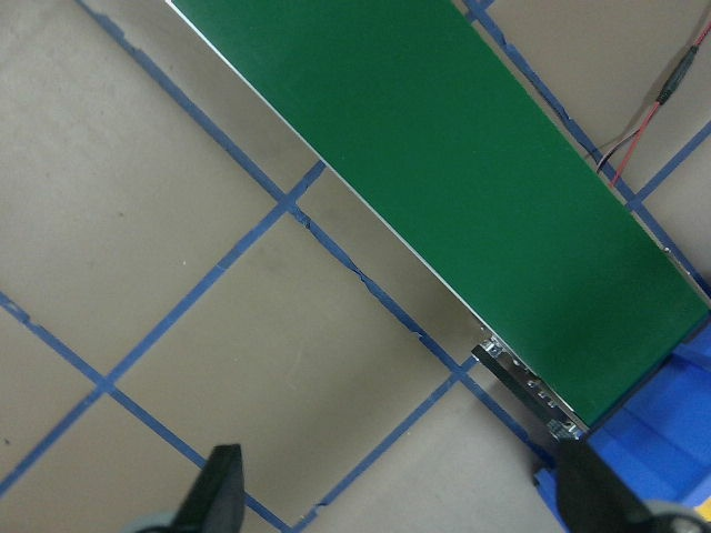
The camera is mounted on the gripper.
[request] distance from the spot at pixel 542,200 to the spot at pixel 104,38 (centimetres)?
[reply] 38.7 centimetres
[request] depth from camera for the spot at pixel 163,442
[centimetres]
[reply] 50.4 centimetres
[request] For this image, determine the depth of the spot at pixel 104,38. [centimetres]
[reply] 43.1 centimetres
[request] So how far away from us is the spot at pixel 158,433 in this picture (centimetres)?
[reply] 50.2 centimetres
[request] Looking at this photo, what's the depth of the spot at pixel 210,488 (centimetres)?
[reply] 12.0 centimetres
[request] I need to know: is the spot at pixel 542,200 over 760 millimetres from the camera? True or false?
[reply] False
